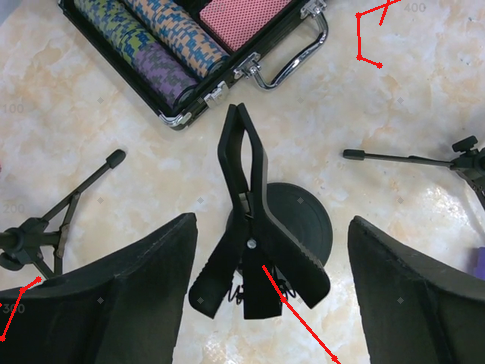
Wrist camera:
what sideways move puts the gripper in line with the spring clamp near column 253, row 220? Left by 0.006 meters
